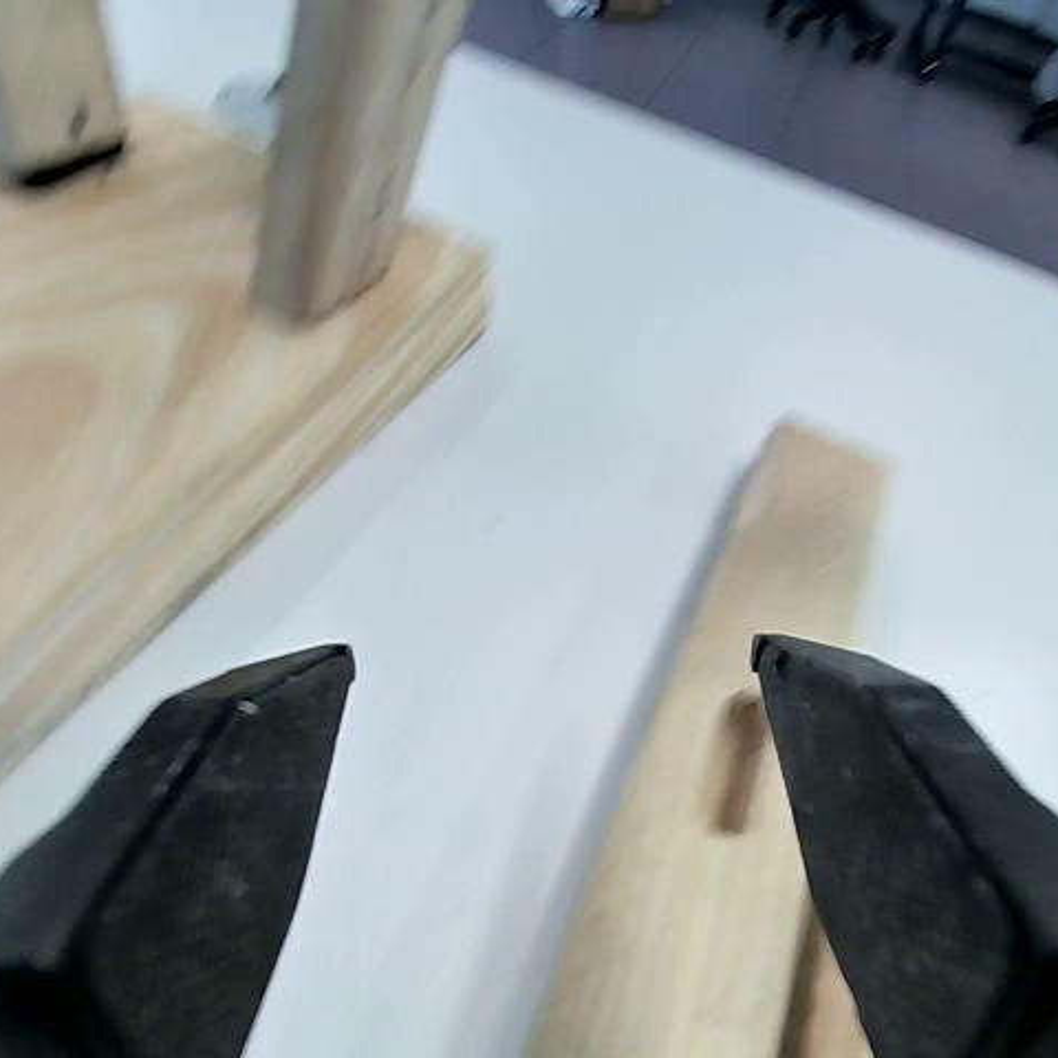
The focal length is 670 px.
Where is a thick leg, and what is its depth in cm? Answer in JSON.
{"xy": [366, 56], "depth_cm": 14.7}
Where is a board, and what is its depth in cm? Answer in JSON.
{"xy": [95, 424], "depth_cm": 16.0}
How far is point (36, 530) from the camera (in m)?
0.142
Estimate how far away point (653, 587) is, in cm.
19.6
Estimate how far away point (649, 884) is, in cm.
13.2
